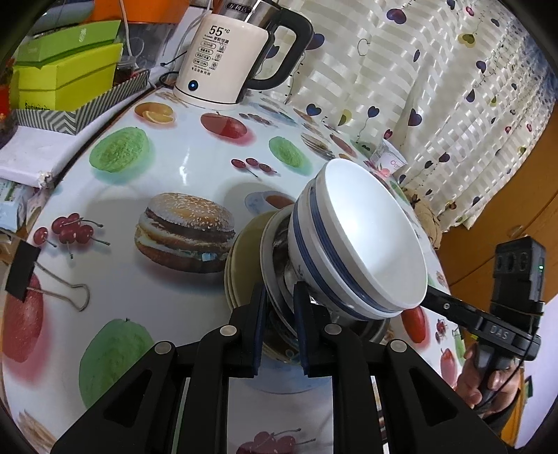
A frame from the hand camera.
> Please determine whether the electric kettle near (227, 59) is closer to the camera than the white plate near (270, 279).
No.
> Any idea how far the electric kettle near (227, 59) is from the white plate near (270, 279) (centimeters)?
34.9 centimeters.
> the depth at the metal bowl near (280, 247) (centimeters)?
14.6 centimeters.
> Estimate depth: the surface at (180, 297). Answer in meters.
0.147 meters.
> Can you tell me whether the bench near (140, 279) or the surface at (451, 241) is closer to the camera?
The bench near (140, 279).
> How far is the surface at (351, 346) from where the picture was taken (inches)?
2.7 inches.
